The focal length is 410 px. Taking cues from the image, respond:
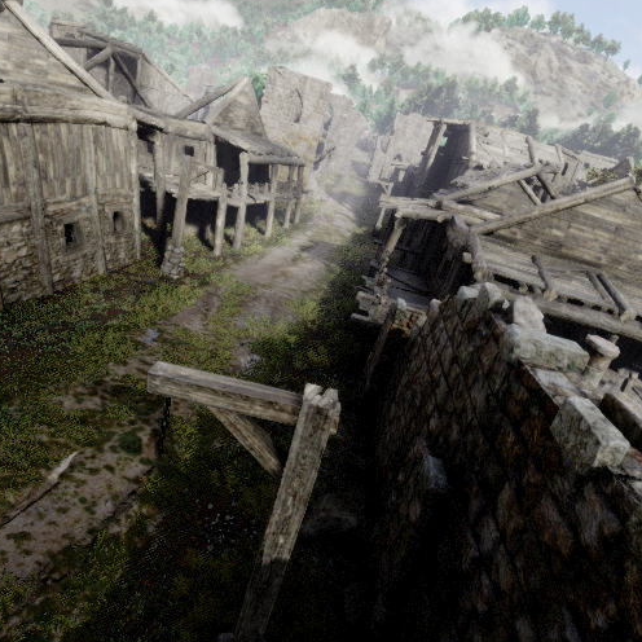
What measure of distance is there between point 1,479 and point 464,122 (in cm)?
3539

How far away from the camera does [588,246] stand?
13.8 metres

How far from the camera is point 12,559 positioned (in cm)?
622

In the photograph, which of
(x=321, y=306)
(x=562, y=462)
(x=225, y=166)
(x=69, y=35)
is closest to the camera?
(x=562, y=462)

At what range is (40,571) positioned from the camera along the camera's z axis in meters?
6.16

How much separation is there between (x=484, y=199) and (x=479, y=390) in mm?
24864

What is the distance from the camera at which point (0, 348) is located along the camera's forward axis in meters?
10.4

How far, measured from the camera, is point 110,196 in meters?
15.1

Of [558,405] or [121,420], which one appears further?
[121,420]

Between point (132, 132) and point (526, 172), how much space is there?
61.9ft

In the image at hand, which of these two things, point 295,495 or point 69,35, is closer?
point 295,495

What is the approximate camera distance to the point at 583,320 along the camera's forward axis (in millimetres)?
12234

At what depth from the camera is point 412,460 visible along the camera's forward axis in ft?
20.2

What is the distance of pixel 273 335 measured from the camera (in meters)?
14.3

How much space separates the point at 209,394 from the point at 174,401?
7220 mm

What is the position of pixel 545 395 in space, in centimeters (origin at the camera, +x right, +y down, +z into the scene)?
(198, 65, 361)

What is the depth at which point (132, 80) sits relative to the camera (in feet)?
91.7

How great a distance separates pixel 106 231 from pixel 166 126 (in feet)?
32.0

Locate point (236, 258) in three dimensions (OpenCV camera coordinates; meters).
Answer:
(-4.36, -3.31, 21.54)

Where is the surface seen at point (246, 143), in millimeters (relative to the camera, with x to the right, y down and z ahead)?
(-4170, -10111, 23103)

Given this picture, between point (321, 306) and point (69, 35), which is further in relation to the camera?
point (69, 35)

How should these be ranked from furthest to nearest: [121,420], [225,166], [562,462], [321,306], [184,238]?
[225,166] → [184,238] → [321,306] → [121,420] → [562,462]

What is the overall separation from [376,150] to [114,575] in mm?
64120
